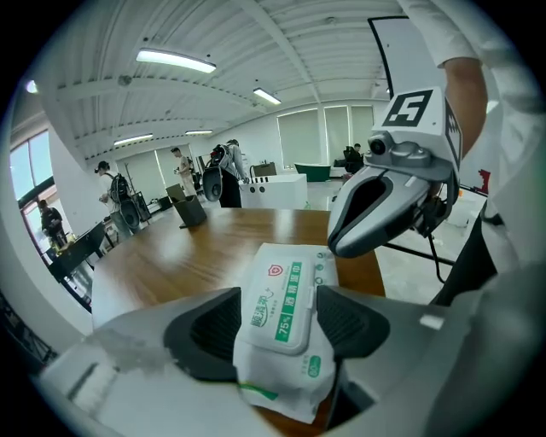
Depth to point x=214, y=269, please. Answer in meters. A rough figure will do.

0.23m

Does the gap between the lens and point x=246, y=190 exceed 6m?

no

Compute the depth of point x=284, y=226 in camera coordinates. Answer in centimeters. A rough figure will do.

34cm

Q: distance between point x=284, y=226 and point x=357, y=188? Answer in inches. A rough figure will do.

9in

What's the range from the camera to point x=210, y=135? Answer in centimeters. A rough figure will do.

474cm

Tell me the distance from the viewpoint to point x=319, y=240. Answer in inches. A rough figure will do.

11in

